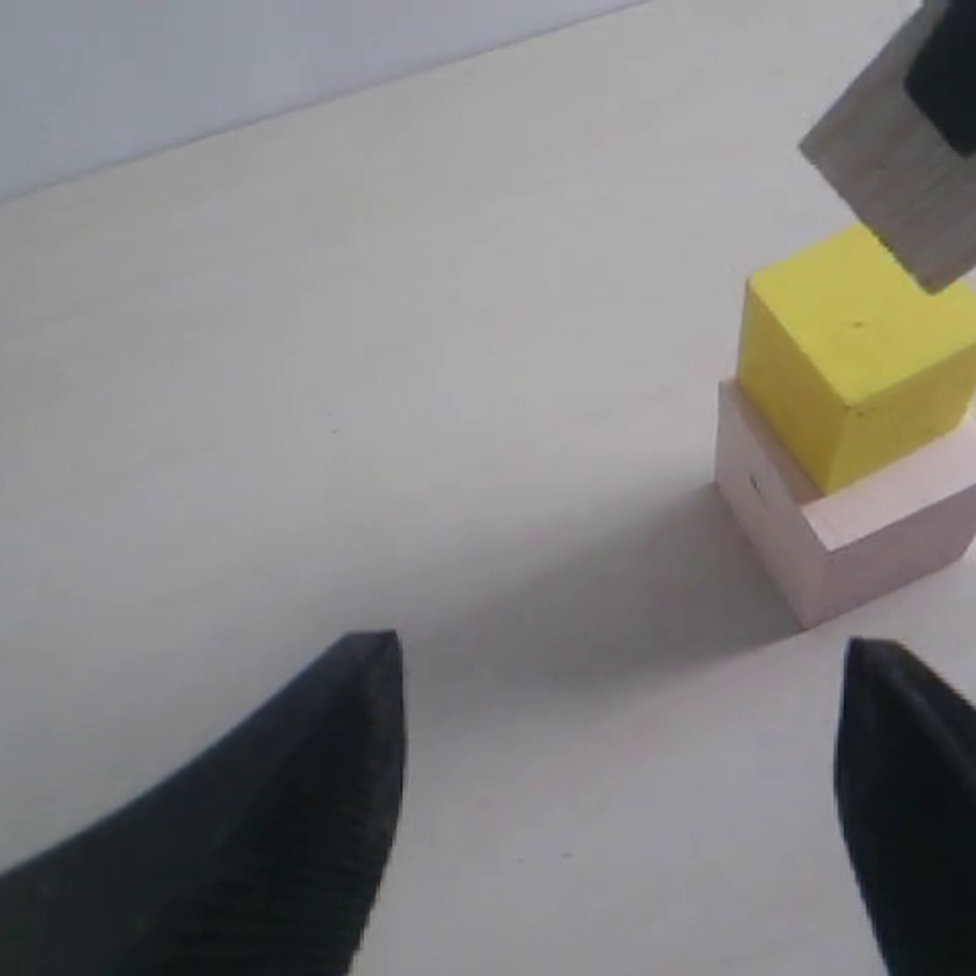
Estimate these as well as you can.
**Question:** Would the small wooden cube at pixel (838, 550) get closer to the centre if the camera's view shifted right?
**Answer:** yes

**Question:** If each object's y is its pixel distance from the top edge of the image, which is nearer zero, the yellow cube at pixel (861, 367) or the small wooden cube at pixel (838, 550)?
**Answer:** the yellow cube

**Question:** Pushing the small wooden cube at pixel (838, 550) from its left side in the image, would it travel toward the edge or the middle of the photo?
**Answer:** the edge

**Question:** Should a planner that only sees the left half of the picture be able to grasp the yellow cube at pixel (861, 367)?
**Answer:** no

